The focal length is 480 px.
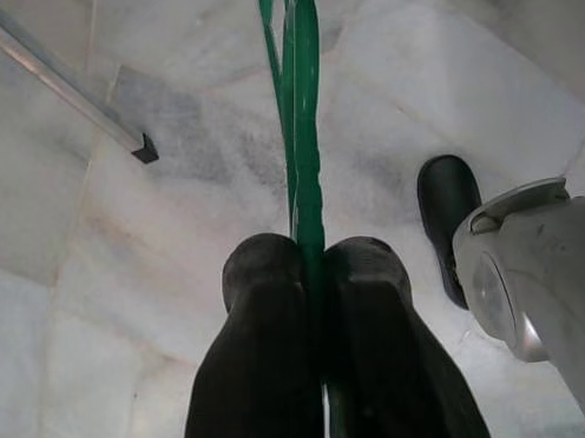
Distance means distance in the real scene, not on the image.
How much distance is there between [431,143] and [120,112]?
0.391 meters

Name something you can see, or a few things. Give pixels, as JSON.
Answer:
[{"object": "thin green hanger", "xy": [296, 95]}]

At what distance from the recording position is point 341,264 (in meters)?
0.086

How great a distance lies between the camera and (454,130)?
1.908 feet

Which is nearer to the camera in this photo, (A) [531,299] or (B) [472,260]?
(A) [531,299]

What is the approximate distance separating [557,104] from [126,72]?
0.518 meters

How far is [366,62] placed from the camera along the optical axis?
57.7 centimetres

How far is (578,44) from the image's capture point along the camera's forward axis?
55.3 cm

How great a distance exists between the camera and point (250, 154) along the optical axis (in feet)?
2.000

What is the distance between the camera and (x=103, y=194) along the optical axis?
642 millimetres

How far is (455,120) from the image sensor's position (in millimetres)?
579

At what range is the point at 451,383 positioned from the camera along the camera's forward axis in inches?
2.50

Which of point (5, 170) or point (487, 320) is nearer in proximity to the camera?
point (487, 320)

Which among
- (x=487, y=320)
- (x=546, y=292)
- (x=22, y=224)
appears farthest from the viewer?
(x=22, y=224)

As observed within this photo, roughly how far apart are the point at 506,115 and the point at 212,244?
392 mm

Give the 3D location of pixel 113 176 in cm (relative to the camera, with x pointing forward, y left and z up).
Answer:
(63.5, 23.7, 5.7)

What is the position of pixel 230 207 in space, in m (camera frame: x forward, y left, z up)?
(0.625, 0.080, 0.014)

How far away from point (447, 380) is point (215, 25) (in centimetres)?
59.3
